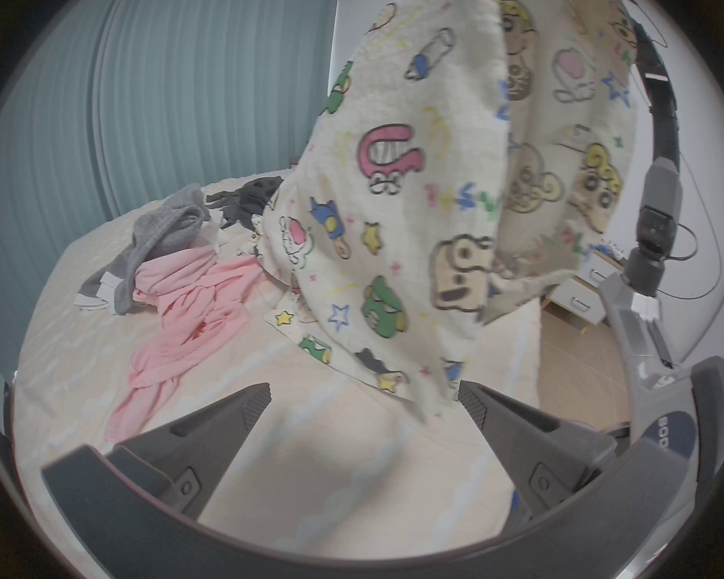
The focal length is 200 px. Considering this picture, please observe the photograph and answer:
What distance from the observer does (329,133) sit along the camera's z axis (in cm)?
12.9

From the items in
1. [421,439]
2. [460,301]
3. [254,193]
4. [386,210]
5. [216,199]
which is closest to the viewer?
[460,301]

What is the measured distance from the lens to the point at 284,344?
0.670 feet

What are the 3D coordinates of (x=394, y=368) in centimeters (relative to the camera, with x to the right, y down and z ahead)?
(2.5, 6.2, 15.1)

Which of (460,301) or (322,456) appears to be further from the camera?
(322,456)

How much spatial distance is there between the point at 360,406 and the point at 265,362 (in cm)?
10.3

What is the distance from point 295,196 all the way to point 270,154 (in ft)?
5.200

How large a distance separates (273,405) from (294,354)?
56 millimetres

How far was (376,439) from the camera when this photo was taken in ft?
0.463

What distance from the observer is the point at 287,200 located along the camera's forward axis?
0.192 meters

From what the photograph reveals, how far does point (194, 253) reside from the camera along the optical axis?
0.226 metres

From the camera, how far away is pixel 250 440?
12.7 centimetres

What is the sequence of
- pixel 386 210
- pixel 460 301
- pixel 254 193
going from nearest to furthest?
1. pixel 460 301
2. pixel 386 210
3. pixel 254 193

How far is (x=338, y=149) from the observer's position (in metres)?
0.128

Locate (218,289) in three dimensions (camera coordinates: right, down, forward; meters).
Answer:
(-0.196, 0.001, 0.239)

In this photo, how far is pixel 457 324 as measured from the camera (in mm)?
99

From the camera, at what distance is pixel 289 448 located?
129mm

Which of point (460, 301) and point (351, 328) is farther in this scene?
point (351, 328)

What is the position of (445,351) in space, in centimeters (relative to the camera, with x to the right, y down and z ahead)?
(4.7, 3.5, 10.5)

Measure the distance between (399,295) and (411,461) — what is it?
0.135 meters

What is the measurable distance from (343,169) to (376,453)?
217 mm

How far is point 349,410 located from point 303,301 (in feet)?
0.473
